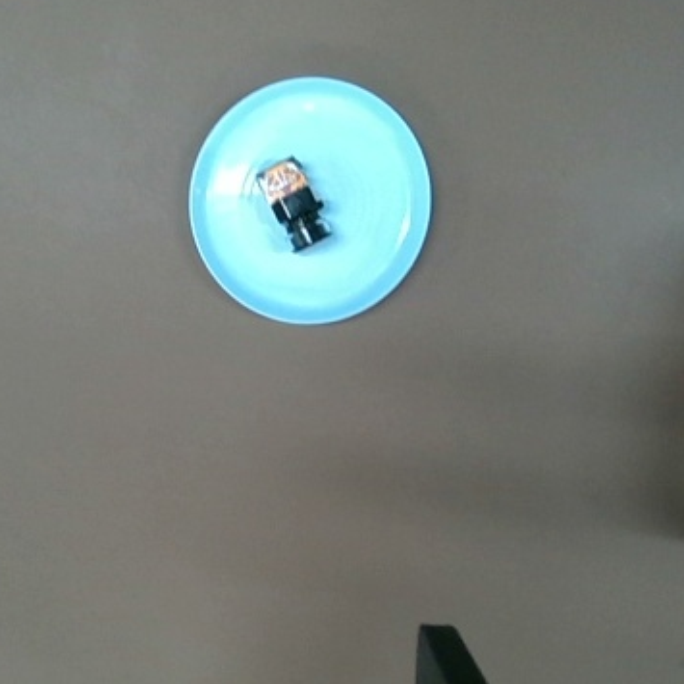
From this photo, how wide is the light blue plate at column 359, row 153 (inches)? My estimate is 7.3 inches.
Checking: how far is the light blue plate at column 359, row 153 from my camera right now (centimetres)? The light blue plate at column 359, row 153 sits about 57.5 centimetres away.
